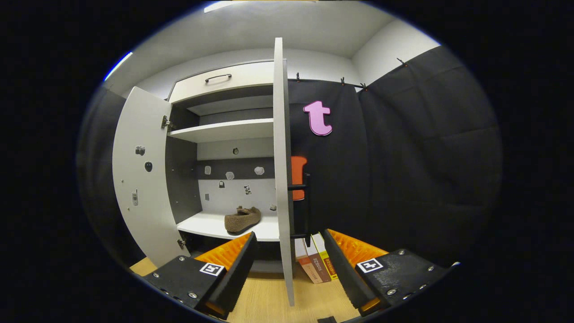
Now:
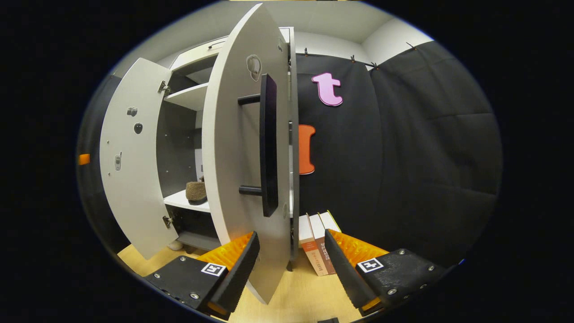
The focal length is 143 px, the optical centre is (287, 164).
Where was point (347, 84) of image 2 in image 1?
[336, 111]
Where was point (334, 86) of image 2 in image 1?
[324, 114]
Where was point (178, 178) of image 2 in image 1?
[186, 207]
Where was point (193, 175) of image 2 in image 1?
[198, 203]
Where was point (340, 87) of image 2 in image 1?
[330, 115]
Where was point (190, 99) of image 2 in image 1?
[193, 134]
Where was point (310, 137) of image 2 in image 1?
[302, 167]
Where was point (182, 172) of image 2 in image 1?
[188, 201]
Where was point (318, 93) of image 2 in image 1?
[309, 123]
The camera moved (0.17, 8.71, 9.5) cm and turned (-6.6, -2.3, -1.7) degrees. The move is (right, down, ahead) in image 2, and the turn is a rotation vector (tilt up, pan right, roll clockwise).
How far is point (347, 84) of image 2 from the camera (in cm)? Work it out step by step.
In image 1: (336, 111)
Lens distortion: too large to triangulate
Estimated depth ≈ 74.1 cm
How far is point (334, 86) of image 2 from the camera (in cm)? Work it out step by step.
In image 1: (324, 114)
Lens distortion: too large to triangulate
Estimated depth ≈ 74.0 cm
